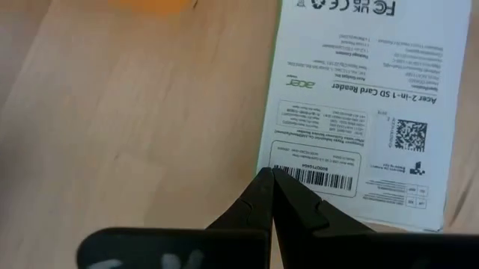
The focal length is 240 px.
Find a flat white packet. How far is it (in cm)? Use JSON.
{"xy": [359, 112], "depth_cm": 11.1}
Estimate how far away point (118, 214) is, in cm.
12.1
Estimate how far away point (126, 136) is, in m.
0.12
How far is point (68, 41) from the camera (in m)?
0.13
